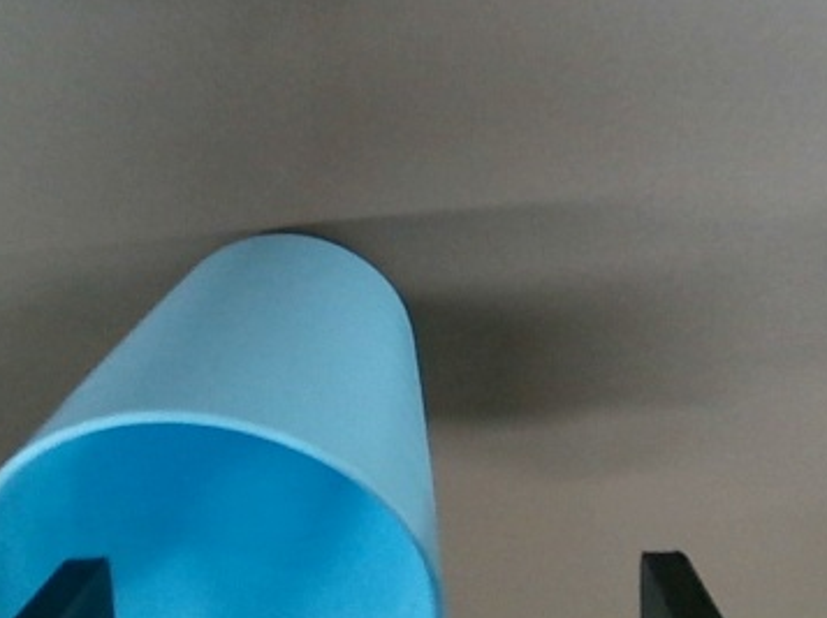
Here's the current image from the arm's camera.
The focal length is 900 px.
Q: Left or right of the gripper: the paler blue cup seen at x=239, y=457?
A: Left, that's it.
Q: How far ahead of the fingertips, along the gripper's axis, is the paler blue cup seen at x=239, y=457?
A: Looks like 4.8 cm.
